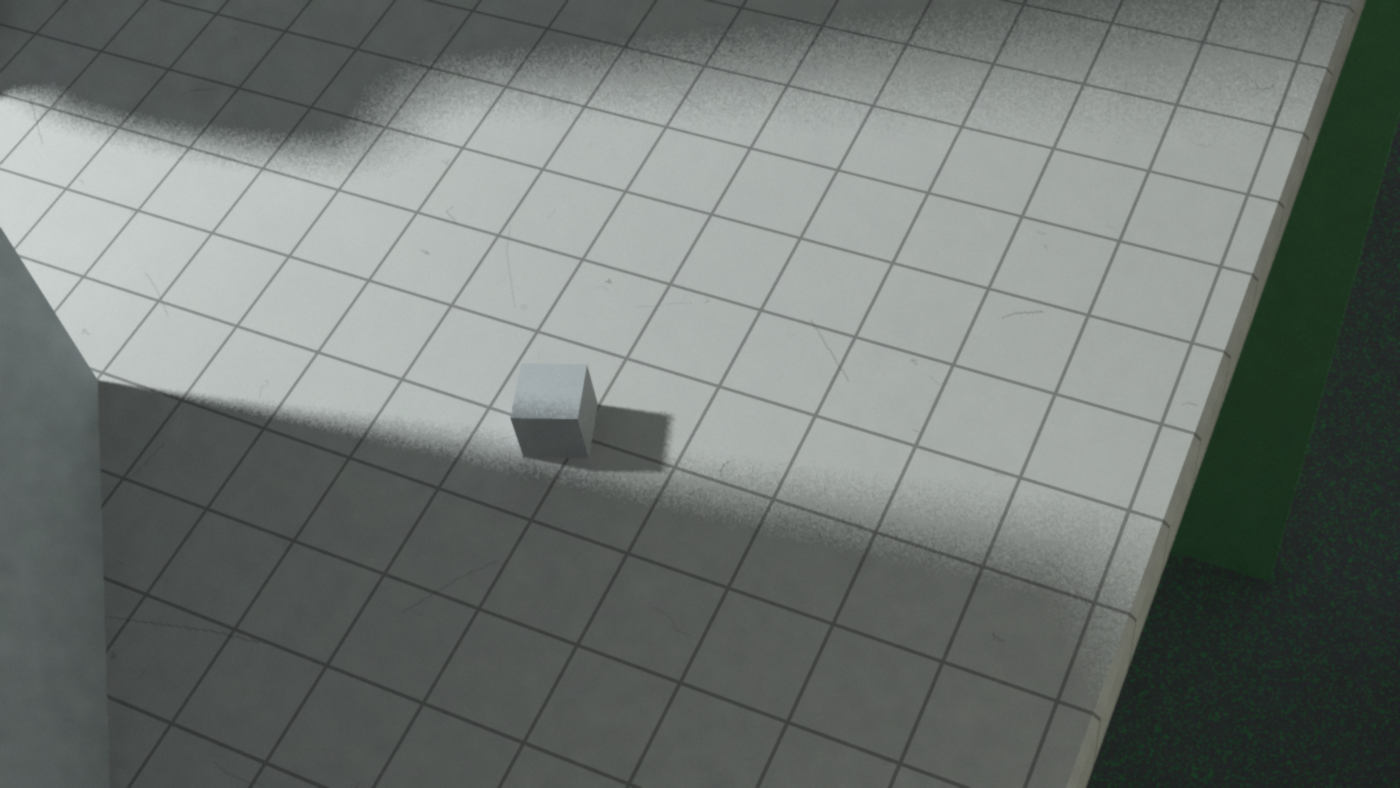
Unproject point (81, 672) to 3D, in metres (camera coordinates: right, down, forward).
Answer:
(-0.157, 0.071, 0.451)

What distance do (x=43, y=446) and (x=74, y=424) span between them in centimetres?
3.2

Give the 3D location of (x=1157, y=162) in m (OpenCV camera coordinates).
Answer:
(0.138, -0.070, 0.536)

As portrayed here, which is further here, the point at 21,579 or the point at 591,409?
the point at 591,409

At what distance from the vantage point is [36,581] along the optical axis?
43.5 cm

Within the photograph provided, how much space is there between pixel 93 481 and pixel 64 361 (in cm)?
3.5

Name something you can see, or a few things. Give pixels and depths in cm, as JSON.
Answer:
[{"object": "cube", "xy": [554, 410], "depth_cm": 48.2}]

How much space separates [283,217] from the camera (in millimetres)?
564

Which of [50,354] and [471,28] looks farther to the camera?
[471,28]

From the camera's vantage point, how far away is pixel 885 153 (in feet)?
1.809

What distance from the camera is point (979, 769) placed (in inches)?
16.80

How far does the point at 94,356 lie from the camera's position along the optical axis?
0.538 m

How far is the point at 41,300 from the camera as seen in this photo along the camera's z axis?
49.7 cm

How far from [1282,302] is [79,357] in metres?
0.930

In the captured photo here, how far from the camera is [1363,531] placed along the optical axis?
1.527 m

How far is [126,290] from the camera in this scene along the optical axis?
0.553 metres

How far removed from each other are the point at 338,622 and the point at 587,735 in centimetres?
7.7

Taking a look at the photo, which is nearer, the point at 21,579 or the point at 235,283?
the point at 21,579
